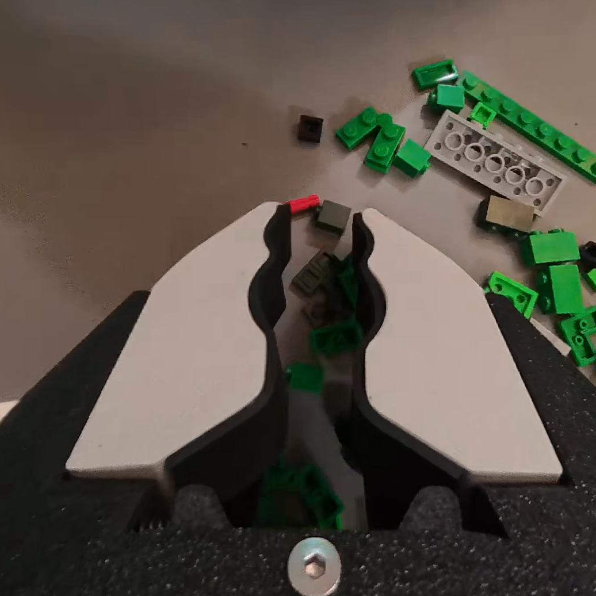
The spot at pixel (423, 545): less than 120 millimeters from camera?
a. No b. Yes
b
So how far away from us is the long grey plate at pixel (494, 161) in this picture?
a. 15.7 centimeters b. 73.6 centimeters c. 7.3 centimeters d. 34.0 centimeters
a
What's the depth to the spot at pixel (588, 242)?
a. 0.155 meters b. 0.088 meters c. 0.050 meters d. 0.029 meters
a
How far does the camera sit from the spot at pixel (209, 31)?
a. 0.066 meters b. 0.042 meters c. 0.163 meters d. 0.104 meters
c
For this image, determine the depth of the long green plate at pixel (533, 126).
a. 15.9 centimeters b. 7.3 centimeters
a
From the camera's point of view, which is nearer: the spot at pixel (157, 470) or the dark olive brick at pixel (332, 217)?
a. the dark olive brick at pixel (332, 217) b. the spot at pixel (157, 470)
b
